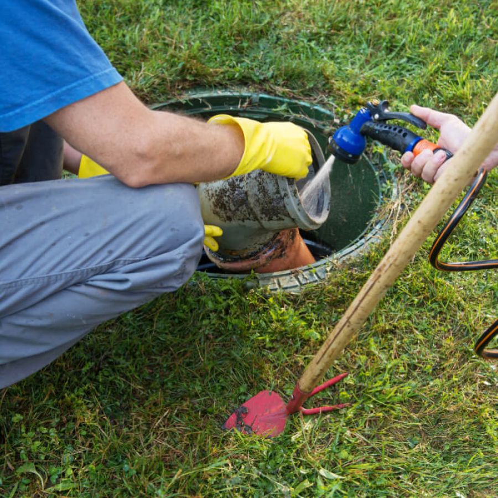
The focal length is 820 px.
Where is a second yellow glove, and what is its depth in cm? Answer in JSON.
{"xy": [271, 146], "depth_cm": 162.6}
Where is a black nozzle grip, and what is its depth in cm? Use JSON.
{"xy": [390, 135], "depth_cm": 167.9}
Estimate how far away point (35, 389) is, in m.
1.688
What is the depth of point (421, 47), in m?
2.354
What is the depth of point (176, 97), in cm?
229.2
